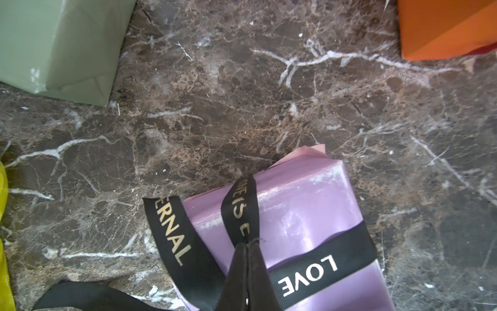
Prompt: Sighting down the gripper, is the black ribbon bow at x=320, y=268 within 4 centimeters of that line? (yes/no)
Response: no

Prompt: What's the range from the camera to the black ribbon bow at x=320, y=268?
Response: 11.1 centimeters, roughly.

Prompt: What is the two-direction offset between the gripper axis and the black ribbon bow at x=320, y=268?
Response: Go 4.7 centimeters to the right and 2.2 centimeters down.

